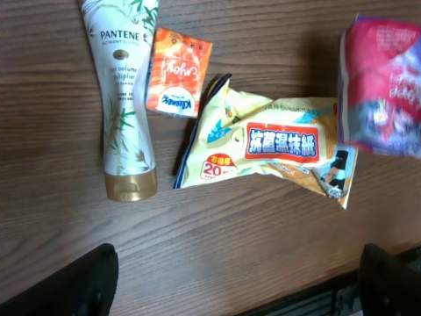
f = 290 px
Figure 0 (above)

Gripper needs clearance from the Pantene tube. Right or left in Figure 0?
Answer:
right
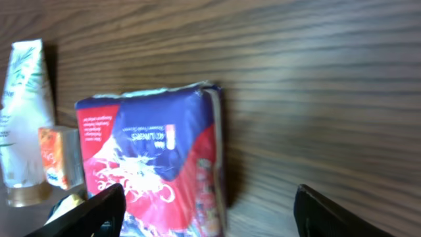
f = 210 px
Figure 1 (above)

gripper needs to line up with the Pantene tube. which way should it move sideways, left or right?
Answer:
left
